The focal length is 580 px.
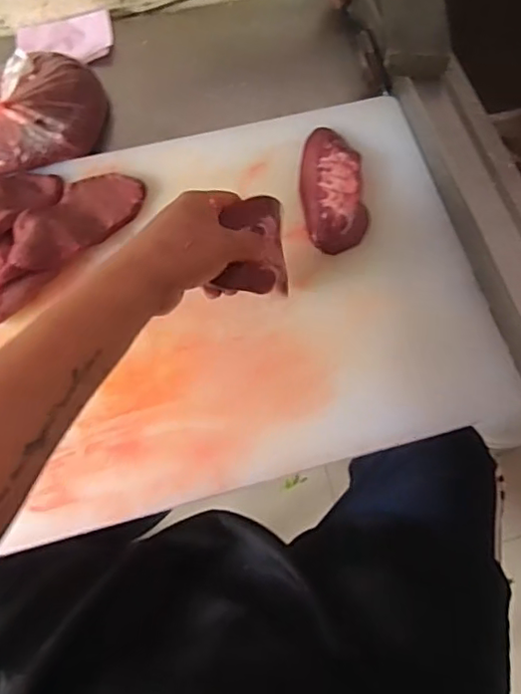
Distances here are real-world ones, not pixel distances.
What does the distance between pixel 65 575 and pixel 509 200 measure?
1.879 feet

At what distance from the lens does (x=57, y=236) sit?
0.60 metres

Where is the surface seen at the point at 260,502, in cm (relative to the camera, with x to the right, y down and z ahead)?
(0.5, 30.8, 129.1)

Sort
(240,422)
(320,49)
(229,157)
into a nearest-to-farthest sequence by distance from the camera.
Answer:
1. (240,422)
2. (229,157)
3. (320,49)

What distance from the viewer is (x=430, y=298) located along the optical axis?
1.905ft

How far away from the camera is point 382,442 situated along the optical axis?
0.56 m

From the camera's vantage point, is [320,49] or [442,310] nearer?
[442,310]

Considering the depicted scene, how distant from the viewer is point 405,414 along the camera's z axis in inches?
22.17

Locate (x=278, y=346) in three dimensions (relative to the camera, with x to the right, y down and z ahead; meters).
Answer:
(0.019, -0.005, 0.579)

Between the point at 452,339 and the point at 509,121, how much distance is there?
0.57 m

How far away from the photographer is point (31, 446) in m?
0.37

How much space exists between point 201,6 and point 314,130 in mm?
303

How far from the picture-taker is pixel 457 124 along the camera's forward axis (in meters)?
0.60

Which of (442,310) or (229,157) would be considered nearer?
(442,310)

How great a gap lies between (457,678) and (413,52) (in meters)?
0.60

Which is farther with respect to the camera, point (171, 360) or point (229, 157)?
point (229, 157)

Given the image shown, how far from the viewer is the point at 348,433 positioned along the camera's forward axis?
1.832 feet

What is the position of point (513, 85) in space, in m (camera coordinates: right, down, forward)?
(0.525, -0.542, 1.097)

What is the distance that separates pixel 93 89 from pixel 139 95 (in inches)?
3.82

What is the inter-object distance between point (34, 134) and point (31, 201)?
84mm

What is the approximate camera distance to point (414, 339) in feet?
1.88

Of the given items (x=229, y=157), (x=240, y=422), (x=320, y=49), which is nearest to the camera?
(x=240, y=422)

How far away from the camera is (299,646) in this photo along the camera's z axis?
20.61 inches
